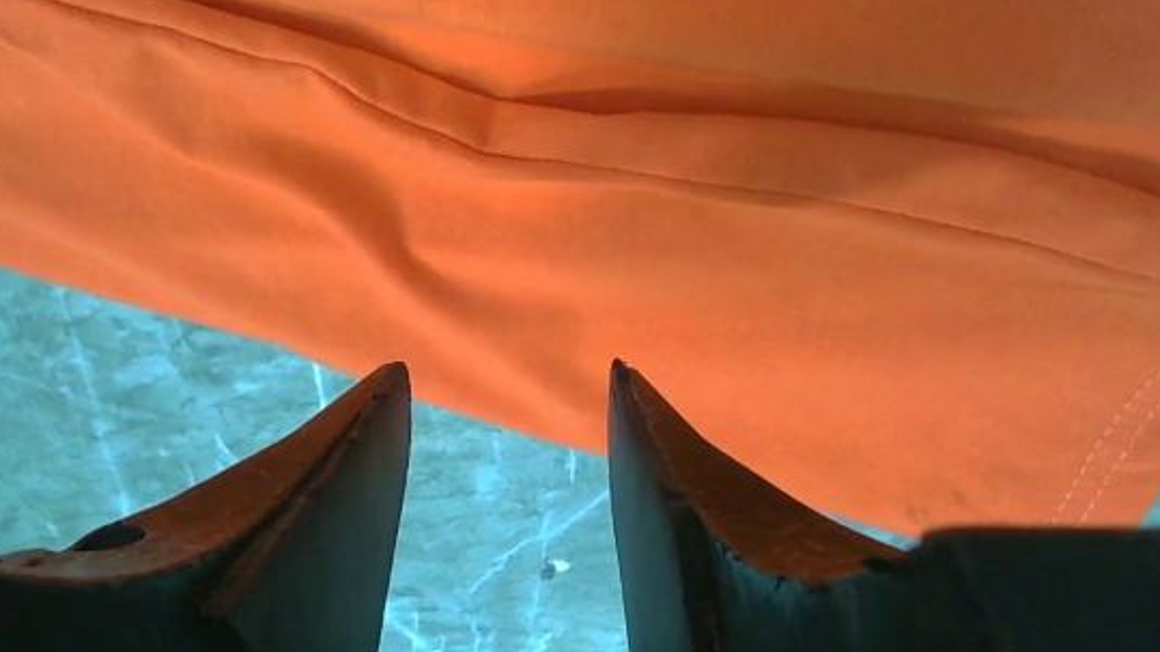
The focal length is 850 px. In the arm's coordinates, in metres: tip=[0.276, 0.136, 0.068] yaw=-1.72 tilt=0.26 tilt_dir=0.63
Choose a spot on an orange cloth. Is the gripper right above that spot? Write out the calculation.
Orange cloth: pixel (780, 89)
Going straight down, the gripper lands at: (554, 223)
Gap right in the image ≈ 0.043 m
Gap up in the image ≈ 0.034 m
Image right, in the arm's axes = (cos(yaw), sin(yaw)) = (cos(-1.72), sin(-1.72)) = (-0.149, -0.989)
Image up, in the arm's axes = (-sin(yaw), cos(yaw)) = (0.989, -0.149)
Move = gap right × image right + gap up × image up = 0.043 × (-0.149, -0.989) + 0.034 × (0.989, -0.149) = (0.027, -0.048) m
Goal = tip + move = (0.276, 0.136) + (0.027, -0.048) = (0.303, 0.088) m
Length of the move = √(0.027² + (-0.048)²) = 0.055 m
Lined up (within 0.02 m)? 0.055 ≥ 0.02, so no
